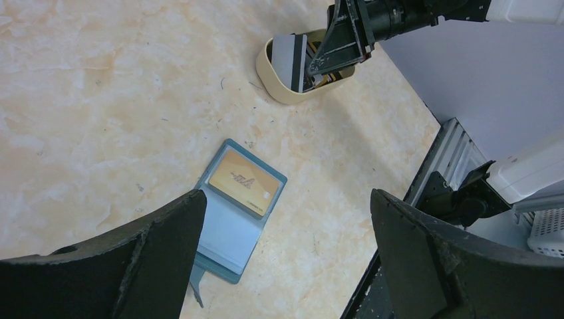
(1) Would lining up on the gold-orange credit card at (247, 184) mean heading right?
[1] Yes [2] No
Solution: [2] No
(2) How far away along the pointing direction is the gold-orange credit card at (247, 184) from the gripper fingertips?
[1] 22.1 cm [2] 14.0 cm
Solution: [2] 14.0 cm
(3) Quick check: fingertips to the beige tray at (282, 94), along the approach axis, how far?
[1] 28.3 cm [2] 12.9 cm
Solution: [1] 28.3 cm
